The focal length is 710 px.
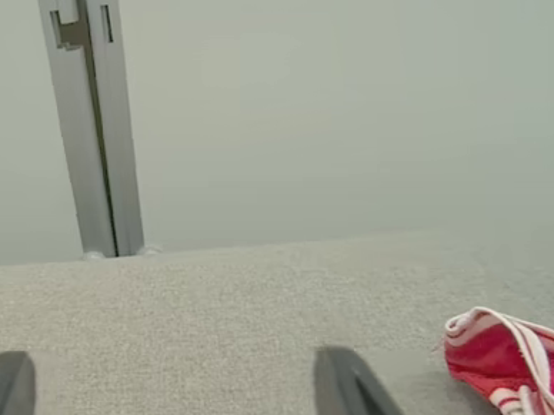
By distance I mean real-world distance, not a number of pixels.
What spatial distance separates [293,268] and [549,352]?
0.184m

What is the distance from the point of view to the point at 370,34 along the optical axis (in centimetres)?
75.1

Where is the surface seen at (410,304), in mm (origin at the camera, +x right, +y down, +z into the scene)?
(75, 57, 421)

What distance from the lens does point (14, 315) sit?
1.328 ft

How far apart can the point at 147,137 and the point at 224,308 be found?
383 millimetres

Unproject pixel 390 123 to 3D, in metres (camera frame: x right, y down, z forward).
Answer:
(0.114, -0.084, 0.785)

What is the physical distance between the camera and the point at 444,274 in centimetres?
46.0

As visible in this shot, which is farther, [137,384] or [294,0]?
[294,0]

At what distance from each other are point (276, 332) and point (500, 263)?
0.169 meters

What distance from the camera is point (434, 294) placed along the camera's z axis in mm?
433

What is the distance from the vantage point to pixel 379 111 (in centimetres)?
77.9

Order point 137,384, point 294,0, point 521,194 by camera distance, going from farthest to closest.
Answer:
point 521,194 → point 294,0 → point 137,384

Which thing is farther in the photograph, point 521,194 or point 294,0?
point 521,194

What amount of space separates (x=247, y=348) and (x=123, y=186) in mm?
445

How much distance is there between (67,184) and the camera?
2.522 ft

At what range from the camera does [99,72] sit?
0.728 metres

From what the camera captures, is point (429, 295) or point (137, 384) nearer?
point (137, 384)

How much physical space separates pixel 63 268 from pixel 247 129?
33.9cm

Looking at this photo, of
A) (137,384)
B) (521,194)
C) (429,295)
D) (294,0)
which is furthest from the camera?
(521,194)

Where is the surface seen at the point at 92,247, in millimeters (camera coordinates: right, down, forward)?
(-212, 44, 798)

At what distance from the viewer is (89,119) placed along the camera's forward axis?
74.7cm

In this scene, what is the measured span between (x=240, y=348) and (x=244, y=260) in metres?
0.125

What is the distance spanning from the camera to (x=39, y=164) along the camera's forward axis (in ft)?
2.477
